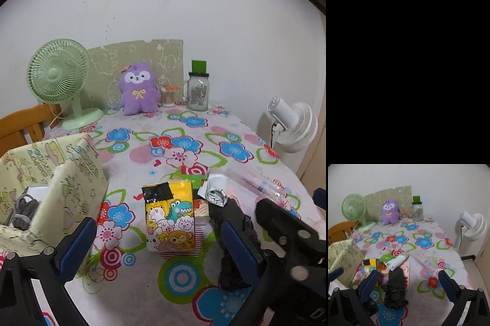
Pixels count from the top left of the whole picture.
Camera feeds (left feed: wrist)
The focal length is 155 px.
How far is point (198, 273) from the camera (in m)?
0.138
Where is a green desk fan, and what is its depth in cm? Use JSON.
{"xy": [58, 74], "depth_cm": 29.9}
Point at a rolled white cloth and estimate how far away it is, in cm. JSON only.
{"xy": [216, 192], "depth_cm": 17.3}
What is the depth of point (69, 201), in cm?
12.7
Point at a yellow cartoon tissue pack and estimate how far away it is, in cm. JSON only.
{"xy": [171, 218], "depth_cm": 15.0}
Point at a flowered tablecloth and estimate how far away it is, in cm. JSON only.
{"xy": [182, 149], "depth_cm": 31.5}
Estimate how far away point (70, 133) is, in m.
0.436
